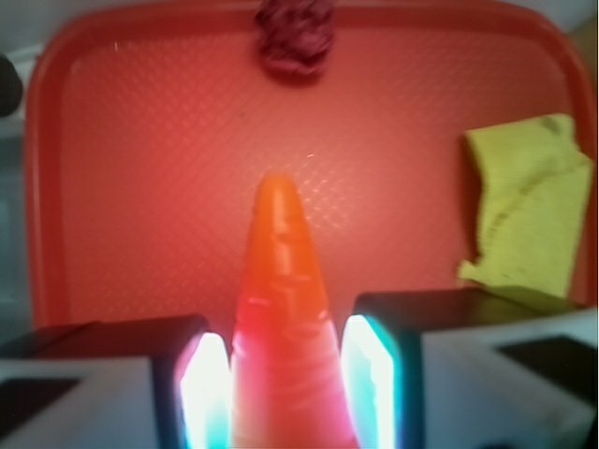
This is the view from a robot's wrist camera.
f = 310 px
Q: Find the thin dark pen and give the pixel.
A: I can't spot any thin dark pen.
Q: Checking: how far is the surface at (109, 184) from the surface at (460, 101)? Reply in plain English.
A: The surface at (460, 101) lies at a distance from the surface at (109, 184) of about 0.243 m.
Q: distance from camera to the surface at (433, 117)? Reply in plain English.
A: The depth of the surface at (433, 117) is 0.205 m.
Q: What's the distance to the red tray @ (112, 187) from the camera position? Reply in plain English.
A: From where the picture was taken, the red tray @ (112, 187) is about 0.197 m away.
